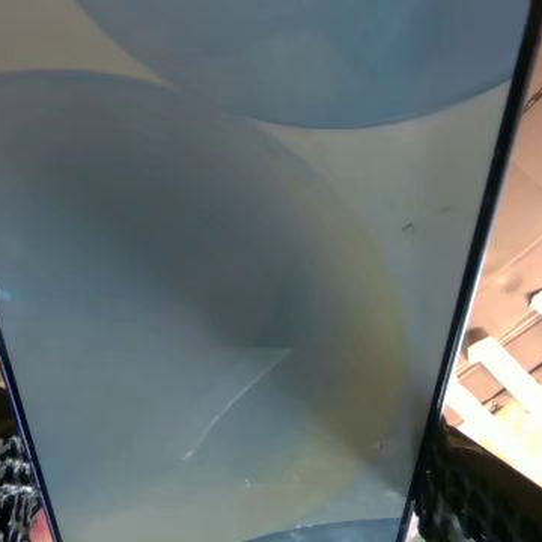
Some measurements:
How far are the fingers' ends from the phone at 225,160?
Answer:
5.7 cm
